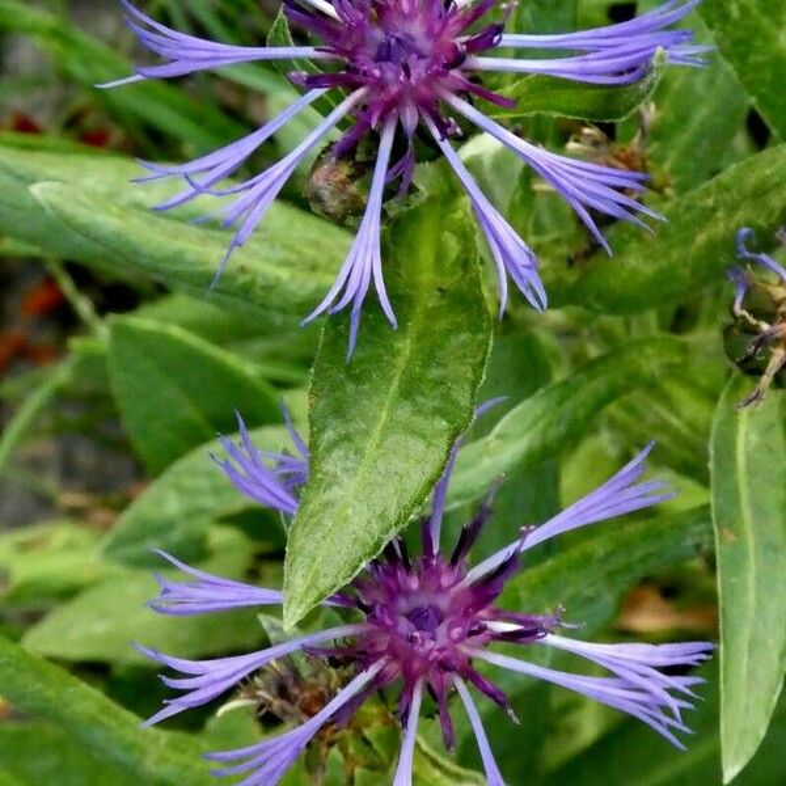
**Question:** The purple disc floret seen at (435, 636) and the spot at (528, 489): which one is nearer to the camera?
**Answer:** purple disc floret seen at (435, 636)

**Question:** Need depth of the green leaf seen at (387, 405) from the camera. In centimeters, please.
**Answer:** 20.7

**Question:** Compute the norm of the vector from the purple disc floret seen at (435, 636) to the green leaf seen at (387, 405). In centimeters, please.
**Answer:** 2.6

